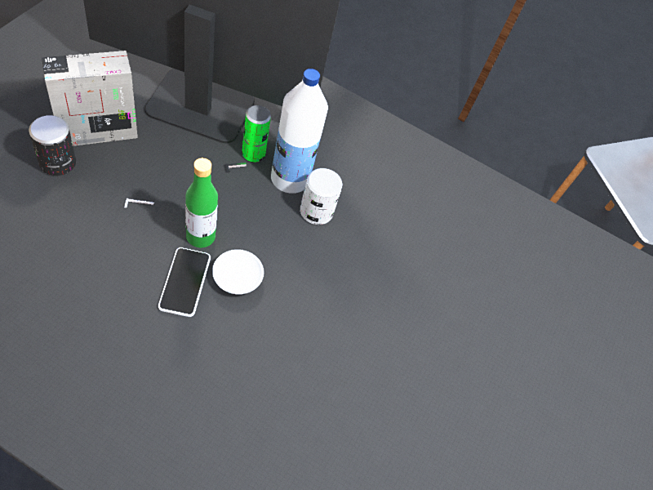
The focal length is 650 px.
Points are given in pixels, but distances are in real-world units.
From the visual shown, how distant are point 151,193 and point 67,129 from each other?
8.12 inches

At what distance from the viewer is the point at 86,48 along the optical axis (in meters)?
1.57

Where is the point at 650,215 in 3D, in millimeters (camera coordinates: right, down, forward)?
(1131, -104, 2285)

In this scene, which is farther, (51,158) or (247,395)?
(51,158)

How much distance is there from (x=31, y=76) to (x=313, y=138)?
27.48 inches

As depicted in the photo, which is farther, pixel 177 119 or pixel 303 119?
pixel 177 119

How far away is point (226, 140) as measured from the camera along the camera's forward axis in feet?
4.88

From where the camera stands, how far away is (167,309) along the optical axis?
124.3 centimetres

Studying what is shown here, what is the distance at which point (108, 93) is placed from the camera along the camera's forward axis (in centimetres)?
132.3

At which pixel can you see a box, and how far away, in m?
(92,95), 1.315 m

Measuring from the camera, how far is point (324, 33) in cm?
127.0

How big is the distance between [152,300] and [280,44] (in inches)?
22.46

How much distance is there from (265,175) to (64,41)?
606 millimetres

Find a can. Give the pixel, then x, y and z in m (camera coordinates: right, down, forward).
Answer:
(320, 196), at (-0.012, -0.099, 1.329)

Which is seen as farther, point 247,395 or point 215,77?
point 215,77

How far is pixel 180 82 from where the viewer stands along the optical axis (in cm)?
155.6

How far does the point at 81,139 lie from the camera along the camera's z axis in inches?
55.33

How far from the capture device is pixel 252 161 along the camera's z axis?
1471 mm

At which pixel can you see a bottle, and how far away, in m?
(201, 207), 1.219 m

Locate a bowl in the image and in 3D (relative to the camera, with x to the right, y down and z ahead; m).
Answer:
(237,272), at (-0.178, 0.055, 1.317)

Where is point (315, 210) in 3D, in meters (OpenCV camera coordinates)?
(-0.023, -0.073, 1.371)
